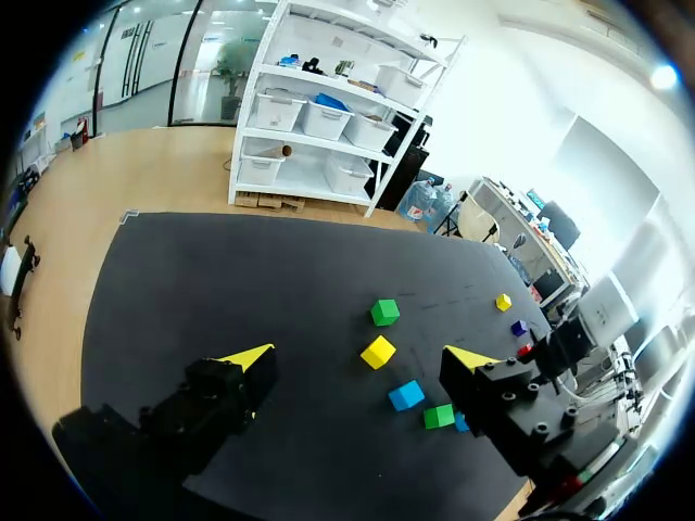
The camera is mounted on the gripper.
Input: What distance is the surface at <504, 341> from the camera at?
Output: around 44.5 cm
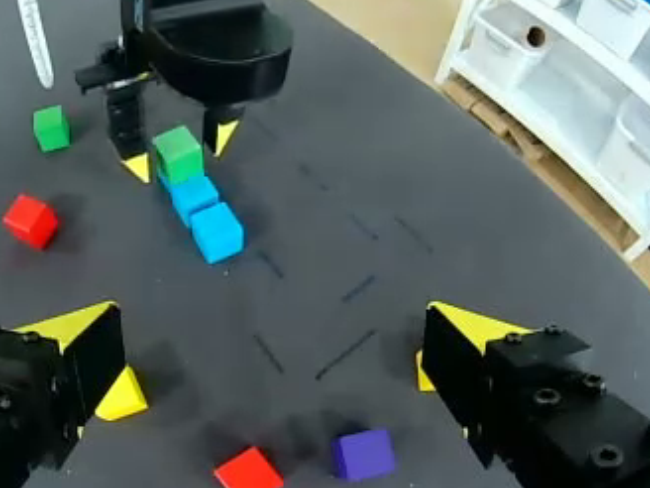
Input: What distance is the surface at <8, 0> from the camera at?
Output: around 45.8 cm
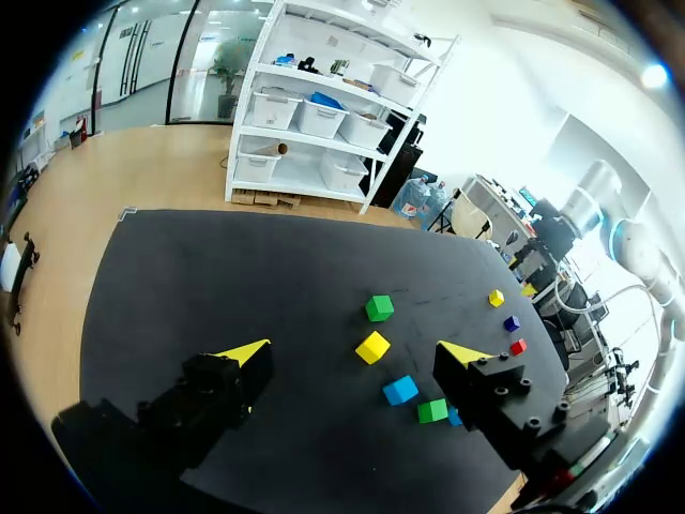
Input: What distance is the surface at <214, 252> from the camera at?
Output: around 30.0 cm
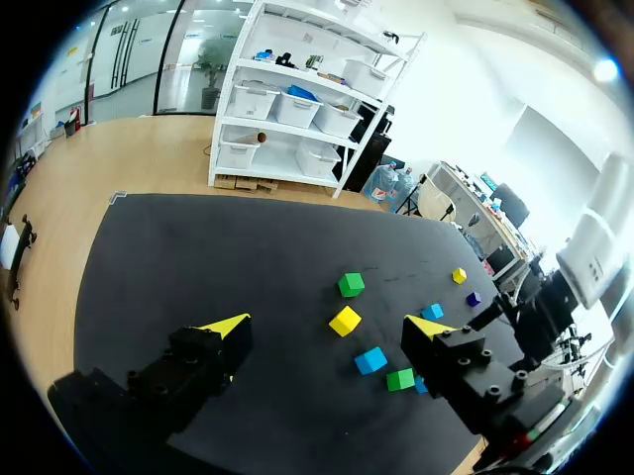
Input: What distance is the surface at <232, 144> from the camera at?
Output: around 119.5 cm
